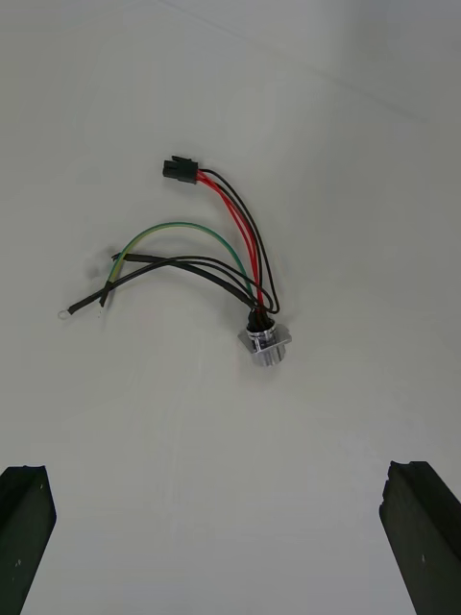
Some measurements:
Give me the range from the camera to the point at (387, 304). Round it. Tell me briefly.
About 30 cm from the camera.

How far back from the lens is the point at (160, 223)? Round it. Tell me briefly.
The depth is 28 cm.

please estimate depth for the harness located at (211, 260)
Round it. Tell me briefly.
Estimated at 27 cm.

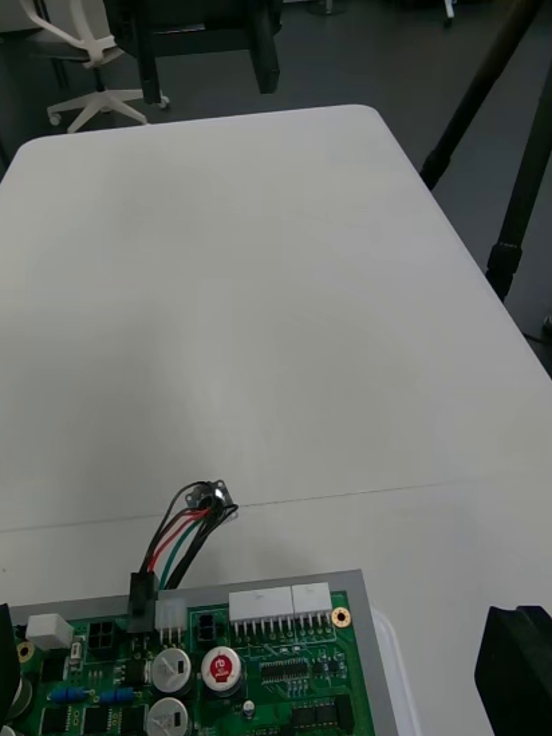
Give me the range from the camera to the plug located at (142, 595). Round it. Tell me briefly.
About 26 cm from the camera.

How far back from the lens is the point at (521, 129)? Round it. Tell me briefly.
The depth is 278 cm.

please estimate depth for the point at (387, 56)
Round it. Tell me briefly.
Estimated at 348 cm.

